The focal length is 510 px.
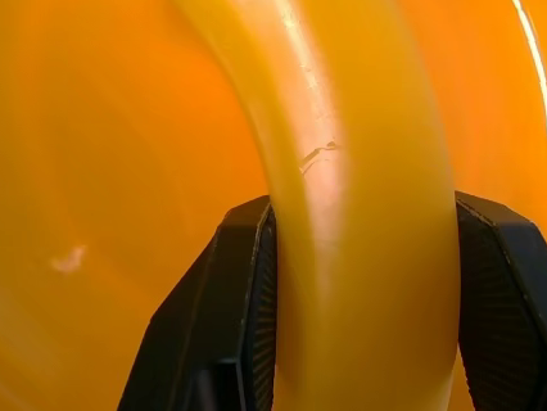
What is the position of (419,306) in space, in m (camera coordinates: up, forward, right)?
(-0.015, 0.076, 0.022)

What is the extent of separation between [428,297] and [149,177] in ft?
0.243

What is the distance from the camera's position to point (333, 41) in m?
0.079

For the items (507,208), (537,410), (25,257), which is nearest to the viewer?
(537,410)

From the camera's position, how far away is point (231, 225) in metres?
0.082

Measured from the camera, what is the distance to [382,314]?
0.246 feet

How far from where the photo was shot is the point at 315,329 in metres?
0.078

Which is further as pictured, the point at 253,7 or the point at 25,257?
the point at 25,257

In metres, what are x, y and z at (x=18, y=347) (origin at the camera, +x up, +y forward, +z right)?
(-0.028, 0.104, -0.050)

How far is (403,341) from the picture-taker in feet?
0.248

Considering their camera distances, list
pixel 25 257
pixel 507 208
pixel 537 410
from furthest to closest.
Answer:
pixel 25 257 → pixel 507 208 → pixel 537 410

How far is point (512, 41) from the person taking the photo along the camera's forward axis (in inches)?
6.30

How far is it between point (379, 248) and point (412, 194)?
0.033ft

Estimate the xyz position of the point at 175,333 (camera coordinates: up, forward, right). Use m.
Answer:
(-0.016, 0.065, -0.012)

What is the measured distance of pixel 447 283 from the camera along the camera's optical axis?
7.8 centimetres

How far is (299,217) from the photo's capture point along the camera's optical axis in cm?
8.0

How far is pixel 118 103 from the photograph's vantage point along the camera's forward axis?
4.94 inches

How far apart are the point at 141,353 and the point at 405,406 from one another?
4.0 cm

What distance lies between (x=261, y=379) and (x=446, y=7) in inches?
5.64

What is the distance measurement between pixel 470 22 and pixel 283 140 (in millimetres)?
115

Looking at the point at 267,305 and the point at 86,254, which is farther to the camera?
the point at 86,254
